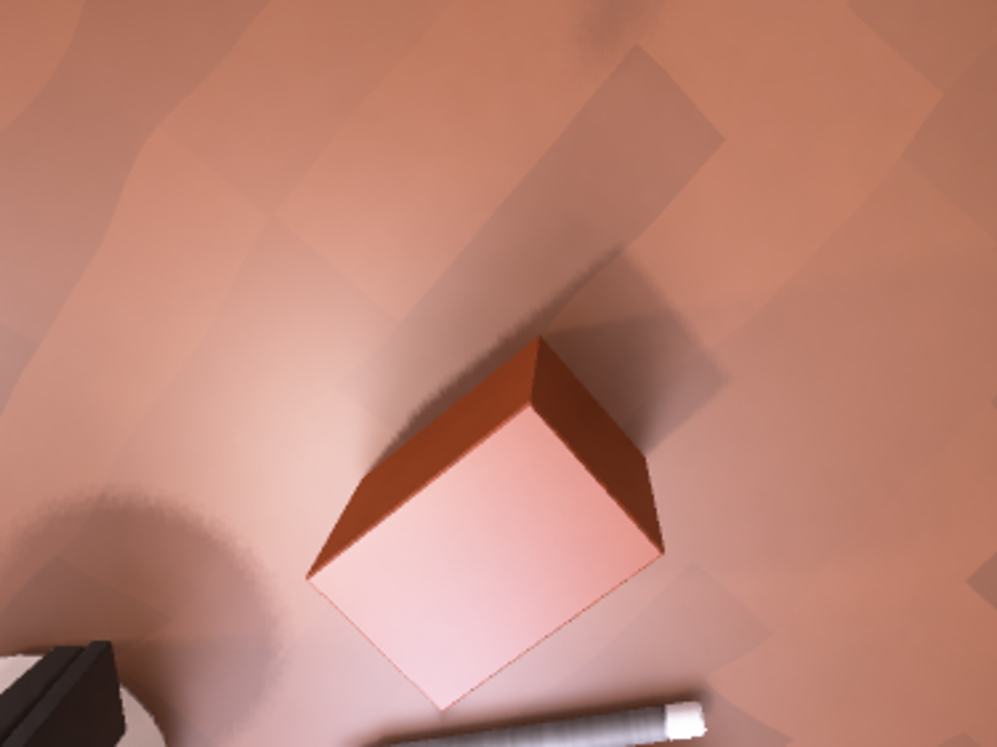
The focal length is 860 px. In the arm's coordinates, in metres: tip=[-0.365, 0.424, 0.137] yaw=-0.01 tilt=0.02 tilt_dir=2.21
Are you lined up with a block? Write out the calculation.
Block: at (490, 527)
Where the gripper would land: (604, 336)
Gap right in the picture ≈ -0.023 m
Gap up in the picture ≈ -0.025 m
Picture right, in the arm's axes = (cos(yaw), sin(yaw)) = (cos(-0.01), sin(-0.01)) = (1.000, -0.010)
Picture up, in the arm's axes = (-sin(yaw), cos(yaw)) = (0.010, 1.000)
Move = gap right · picture right + gap up · picture up = -0.023 · (1.000, -0.010) + (-0.025) · (0.010, 1.000) = (-0.023, -0.025) m
Goal = tip + move = (-0.365, 0.424) + (-0.023, -0.025) = (-0.388, 0.399) m
Length of the move = √((-0.023)² + (-0.025)²) = 0.034 m
Lined up (within 0.02 m)? 0.034 ≥ 0.02, so no
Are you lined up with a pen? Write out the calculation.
Pen: at (527, 743)
Where the gripper would land: (604, 336)
Gap right in the picture ≈ -0.018 m
Gap up in the picture ≈ -0.108 m
Picture right, in the arm's axes = (cos(yaw), sin(yaw)) = (cos(-0.01), sin(-0.01)) = (1.000, -0.010)
Picture up, in the arm's axes = (-sin(yaw), cos(yaw)) = (0.010, 1.000)
Move = gap right · picture right + gap up · picture up = -0.018 · (1.000, -0.010) + (-0.108) · (0.010, 1.000) = (-0.019, -0.108) m
Goal = tip + move = (-0.365, 0.424) + (-0.019, -0.108) = (-0.384, 0.316) m
Length of the move = √((-0.019)² + (-0.108)²) = 0.110 m
Lined up (within 0.02 m)? 0.110 ≥ 0.02, so no
